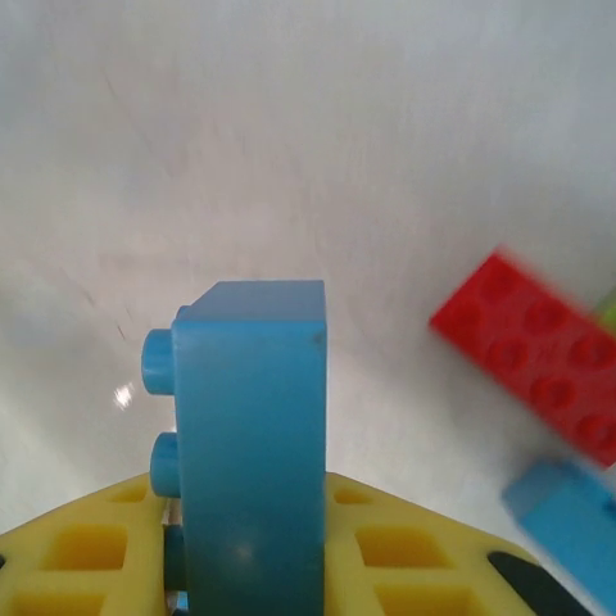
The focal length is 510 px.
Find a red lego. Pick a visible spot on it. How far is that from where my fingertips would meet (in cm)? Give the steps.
Where the fingertips would meet: pixel (243, 499), depth ≈ 9.3 cm
Red lego: pixel (584, 384), depth ≈ 14.4 cm
Forward = object depth - fingertip depth = 14.4 - 9.3 = 5.1 cm
Right of the fingertips ≈ 9.9 cm
Down from the fingertips ≈ -1.4 cm
Distance = √(forward² + right² + down²) = √(5.1² + 9.9² + (-1.4)²) = 11.2 cm
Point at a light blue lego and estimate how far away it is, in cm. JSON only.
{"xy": [239, 358], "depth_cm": 6.3}
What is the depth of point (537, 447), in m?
0.163
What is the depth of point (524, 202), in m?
0.171
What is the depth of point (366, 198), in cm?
18.9
